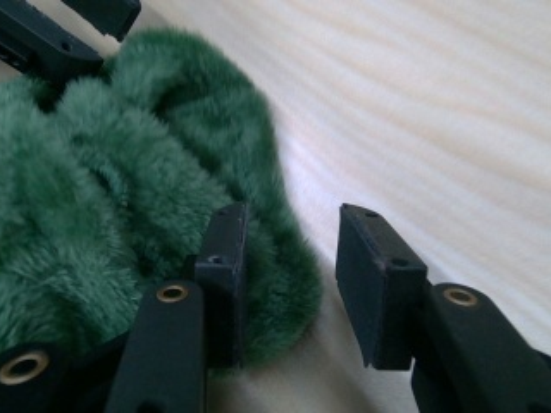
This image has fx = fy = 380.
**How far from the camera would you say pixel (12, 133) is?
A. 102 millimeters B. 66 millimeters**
A.

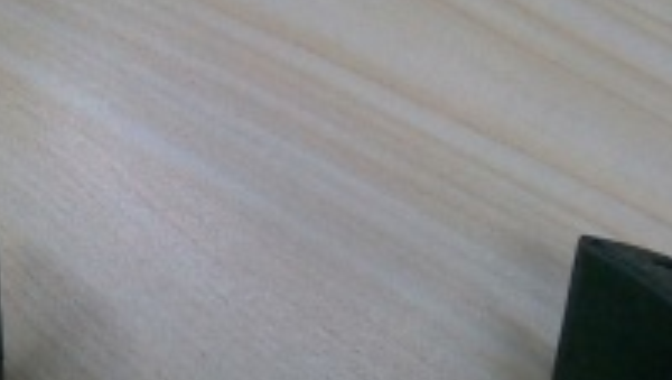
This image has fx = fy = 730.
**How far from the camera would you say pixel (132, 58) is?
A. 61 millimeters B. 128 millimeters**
B.

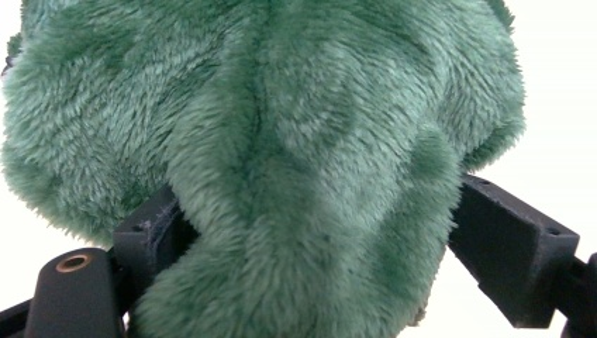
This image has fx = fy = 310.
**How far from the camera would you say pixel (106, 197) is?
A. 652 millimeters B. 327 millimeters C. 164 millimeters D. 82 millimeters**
D.

